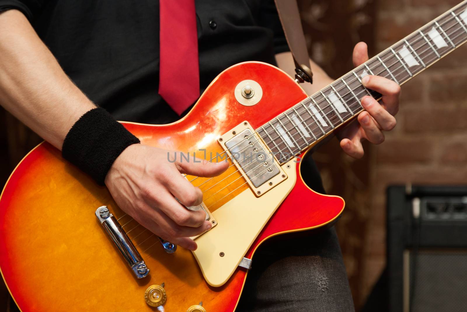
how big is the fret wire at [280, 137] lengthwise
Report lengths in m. 0.052
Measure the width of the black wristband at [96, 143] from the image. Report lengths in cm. 7.2
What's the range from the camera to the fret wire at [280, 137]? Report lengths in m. 0.778
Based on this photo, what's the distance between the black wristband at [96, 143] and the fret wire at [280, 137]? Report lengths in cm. 23.6
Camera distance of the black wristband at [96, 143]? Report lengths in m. 0.712
